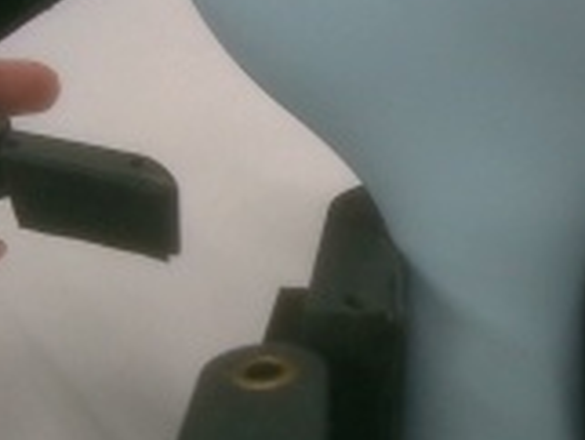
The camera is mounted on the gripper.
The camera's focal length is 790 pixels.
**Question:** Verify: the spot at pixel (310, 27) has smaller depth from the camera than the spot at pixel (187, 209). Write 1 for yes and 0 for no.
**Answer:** 1

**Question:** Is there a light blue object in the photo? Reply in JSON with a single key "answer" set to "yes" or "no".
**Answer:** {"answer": "yes"}

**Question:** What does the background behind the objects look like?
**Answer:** A plain, pale surface

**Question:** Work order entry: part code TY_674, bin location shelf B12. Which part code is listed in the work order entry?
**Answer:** TY_674

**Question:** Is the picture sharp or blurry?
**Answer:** Soft and blurry

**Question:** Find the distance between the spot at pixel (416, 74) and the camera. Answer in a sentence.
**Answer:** The spot at pixel (416, 74) has a depth from the camera of 7.4 centimetres.

